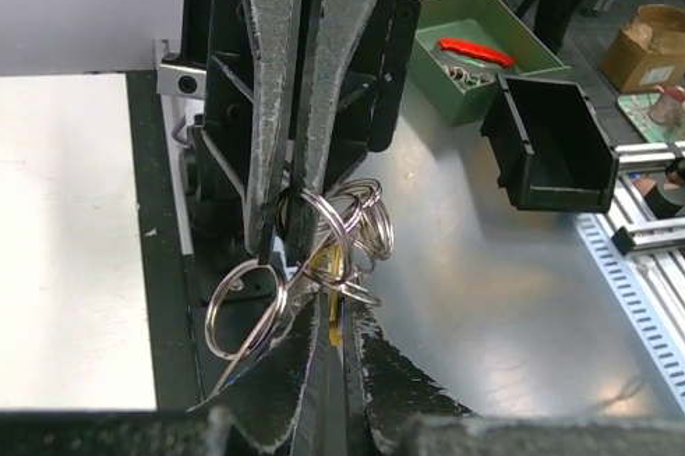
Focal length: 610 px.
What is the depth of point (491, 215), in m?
0.720
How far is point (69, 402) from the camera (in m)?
0.496
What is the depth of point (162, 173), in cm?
66.0
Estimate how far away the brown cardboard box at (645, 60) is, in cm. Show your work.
True size ≈ 38.8 cm
Edges: (624, 91), (681, 10)
Apparent size = sqrt((681 - 624)^2 + (91 - 10)^2) = 99 px
Depth = focal length * true size / apparent size = 610 * 38.8 / 99 = 239.1 cm
